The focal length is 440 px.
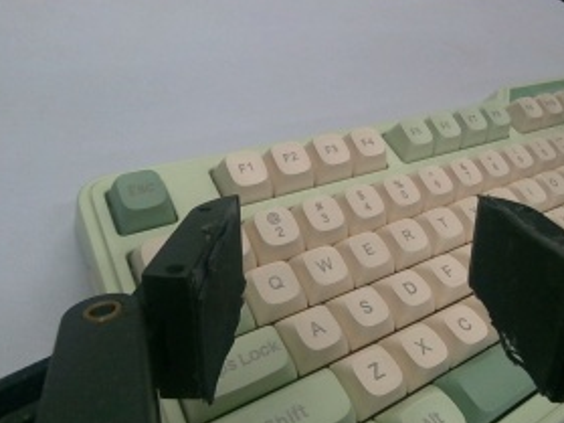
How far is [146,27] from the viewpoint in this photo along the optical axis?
29.4 cm

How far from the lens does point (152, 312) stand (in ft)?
0.233

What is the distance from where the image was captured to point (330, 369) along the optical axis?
123mm

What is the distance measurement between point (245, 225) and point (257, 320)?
0.034m

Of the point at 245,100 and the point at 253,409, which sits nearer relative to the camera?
the point at 253,409

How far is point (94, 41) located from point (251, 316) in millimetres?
221

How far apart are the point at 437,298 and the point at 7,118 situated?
20.9 centimetres

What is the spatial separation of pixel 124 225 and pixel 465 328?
0.377 feet

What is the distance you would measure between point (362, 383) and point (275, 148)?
9.0 cm

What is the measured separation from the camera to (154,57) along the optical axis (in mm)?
272

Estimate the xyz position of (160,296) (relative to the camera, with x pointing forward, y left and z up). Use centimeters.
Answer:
(7.0, 1.9, -1.3)

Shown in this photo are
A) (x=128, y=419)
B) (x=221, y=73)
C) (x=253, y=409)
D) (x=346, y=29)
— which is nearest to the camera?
(x=128, y=419)

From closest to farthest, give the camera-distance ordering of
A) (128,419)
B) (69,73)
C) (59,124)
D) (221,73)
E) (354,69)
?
(128,419)
(59,124)
(69,73)
(221,73)
(354,69)

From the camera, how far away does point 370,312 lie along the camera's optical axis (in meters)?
0.135

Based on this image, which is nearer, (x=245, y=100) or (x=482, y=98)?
(x=245, y=100)

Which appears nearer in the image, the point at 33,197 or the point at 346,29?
the point at 33,197

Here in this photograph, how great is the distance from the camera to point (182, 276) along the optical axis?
69mm

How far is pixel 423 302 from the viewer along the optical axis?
14.1cm

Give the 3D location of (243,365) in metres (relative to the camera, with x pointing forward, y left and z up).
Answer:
(0.117, 0.010, -0.041)

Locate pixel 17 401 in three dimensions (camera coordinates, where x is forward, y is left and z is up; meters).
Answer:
(0.063, 0.037, -0.027)

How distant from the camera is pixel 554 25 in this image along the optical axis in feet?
1.479

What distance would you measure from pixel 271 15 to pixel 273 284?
0.268m

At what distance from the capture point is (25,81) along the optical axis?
23.6cm
